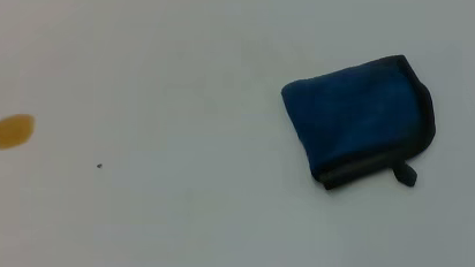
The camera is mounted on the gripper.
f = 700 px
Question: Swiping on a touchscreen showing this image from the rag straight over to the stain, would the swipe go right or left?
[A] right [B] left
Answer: [B]

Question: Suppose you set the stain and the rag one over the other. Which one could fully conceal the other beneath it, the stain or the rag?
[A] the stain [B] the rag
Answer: [B]

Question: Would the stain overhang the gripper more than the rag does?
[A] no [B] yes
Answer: [A]

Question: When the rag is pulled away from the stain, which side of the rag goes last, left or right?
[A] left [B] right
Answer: [A]

